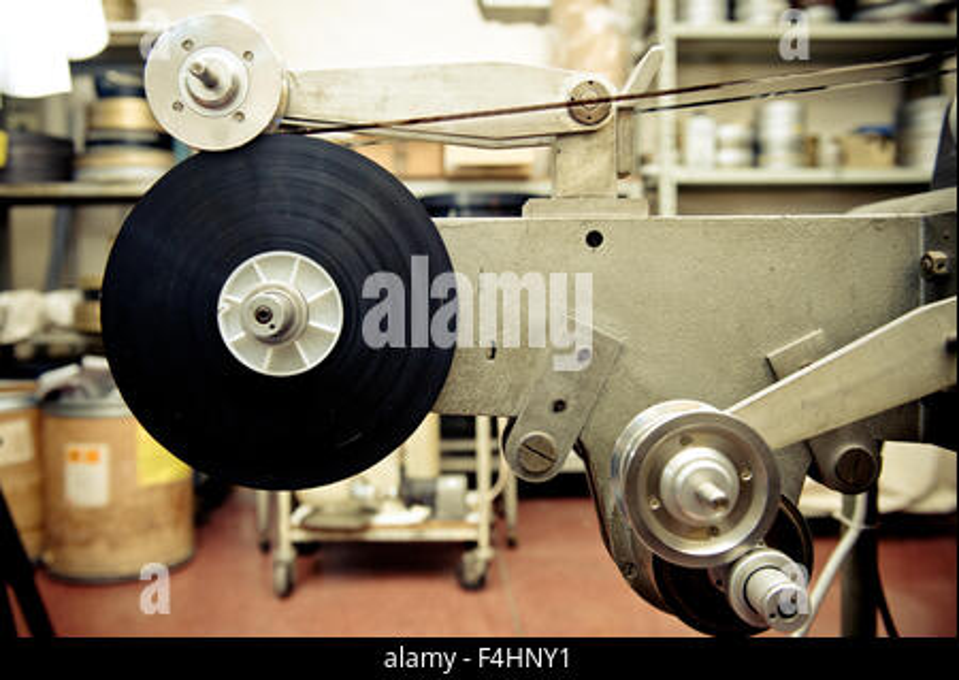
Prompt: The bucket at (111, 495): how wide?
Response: ~0.37 m

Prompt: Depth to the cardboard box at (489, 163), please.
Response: ~2.37 m

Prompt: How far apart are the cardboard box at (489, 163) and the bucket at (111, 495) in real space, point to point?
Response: ~1.34 m

